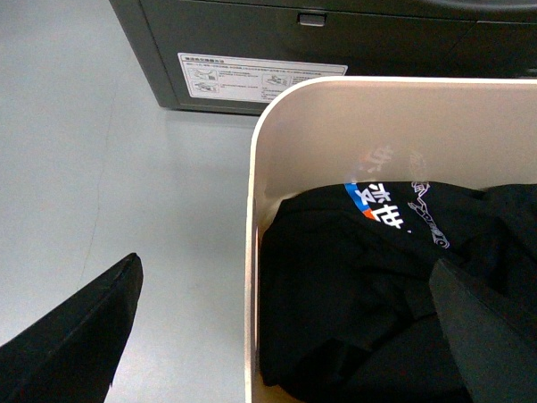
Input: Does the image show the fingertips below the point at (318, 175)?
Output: yes
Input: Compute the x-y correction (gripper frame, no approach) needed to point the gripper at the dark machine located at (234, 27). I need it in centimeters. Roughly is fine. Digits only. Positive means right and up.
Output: [-2, 5]
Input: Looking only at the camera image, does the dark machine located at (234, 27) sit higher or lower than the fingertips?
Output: higher
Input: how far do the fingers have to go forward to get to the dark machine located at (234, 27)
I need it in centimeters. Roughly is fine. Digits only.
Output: 22
